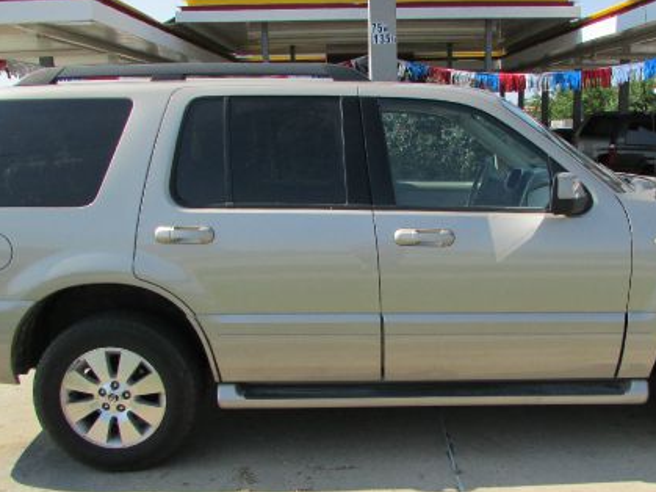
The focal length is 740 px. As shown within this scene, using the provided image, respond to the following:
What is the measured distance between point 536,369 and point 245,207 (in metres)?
1.68

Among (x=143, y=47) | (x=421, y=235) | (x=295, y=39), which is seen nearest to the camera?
(x=421, y=235)

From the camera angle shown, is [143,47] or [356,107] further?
[143,47]

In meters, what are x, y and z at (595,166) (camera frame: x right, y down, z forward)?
(1.46, -0.43, 3.96)

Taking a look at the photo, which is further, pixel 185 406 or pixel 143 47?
pixel 143 47

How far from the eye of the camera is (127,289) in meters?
3.89

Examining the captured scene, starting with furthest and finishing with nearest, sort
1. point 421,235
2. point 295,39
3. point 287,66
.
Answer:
point 295,39, point 287,66, point 421,235

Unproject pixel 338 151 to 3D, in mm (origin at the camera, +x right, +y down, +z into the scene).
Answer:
(59, -483, 3809)

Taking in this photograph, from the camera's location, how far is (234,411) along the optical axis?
4.71 meters

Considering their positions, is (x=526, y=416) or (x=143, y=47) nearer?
(x=526, y=416)

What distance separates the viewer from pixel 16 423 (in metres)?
4.64

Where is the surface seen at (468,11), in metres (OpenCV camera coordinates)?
(2.60, -4.32, 13.61)

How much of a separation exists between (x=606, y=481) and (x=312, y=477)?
1.46m

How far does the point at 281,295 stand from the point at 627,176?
2415 mm

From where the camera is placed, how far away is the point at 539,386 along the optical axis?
3753mm

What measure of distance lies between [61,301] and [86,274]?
0.41 metres

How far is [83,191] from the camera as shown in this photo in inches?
149

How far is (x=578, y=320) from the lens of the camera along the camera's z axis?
142 inches

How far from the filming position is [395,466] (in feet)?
12.5

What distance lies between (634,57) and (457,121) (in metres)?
16.2

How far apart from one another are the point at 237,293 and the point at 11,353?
1.17m

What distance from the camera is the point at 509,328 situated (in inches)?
143

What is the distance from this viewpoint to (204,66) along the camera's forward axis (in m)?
4.18
